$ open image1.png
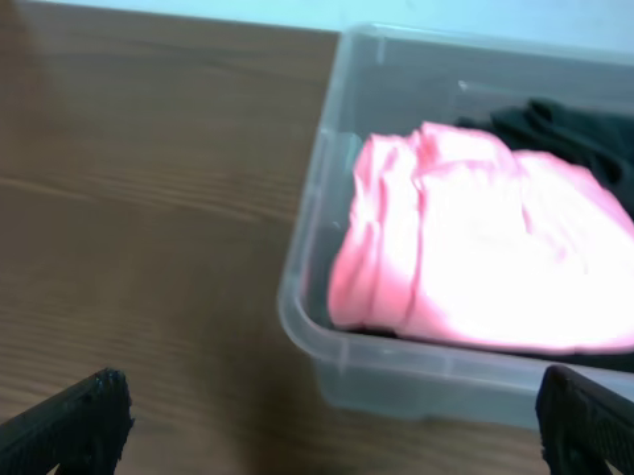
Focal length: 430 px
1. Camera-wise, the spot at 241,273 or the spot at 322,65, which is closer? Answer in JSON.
{"estimate": "spot at 241,273"}
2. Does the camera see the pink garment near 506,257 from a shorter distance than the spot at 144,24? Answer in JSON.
{"estimate": true}
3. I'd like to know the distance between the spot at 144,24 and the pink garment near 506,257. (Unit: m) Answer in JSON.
{"estimate_m": 0.584}
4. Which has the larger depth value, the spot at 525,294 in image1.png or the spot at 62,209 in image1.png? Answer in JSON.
{"estimate": "spot at 62,209 in image1.png"}
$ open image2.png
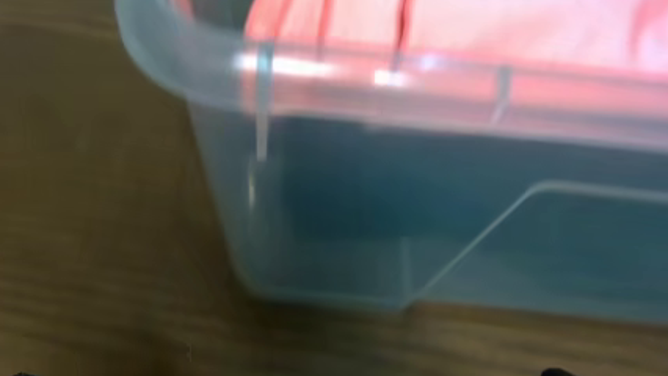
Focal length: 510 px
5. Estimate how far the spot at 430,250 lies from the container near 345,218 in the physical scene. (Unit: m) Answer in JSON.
{"estimate_m": 0.035}
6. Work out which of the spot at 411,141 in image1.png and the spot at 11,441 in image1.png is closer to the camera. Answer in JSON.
{"estimate": "spot at 11,441 in image1.png"}
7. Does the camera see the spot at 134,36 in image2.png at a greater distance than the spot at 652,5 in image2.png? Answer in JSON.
{"estimate": false}
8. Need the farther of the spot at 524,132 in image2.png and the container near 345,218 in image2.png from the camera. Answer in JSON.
{"estimate": "container near 345,218 in image2.png"}
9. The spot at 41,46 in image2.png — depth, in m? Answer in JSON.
{"estimate_m": 0.272}
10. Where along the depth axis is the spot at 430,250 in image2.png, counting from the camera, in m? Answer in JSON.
{"estimate_m": 0.169}
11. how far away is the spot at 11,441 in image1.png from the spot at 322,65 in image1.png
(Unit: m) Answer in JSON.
{"estimate_m": 0.541}
